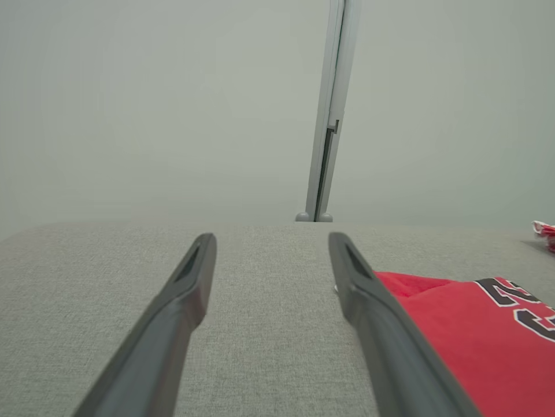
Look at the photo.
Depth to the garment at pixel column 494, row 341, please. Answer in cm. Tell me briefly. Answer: 21.4 centimeters, roughly.
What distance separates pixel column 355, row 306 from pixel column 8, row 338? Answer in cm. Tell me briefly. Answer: approx 30.6 centimeters
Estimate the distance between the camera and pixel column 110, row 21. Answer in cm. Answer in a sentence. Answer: The depth is 60.3 centimeters.
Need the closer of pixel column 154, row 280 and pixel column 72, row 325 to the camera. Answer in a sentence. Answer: Pretty sure it's pixel column 72, row 325.
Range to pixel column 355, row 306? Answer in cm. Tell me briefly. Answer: About 7.8 centimeters.
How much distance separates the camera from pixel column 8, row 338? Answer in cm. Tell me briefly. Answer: Close to 22.8 centimeters.
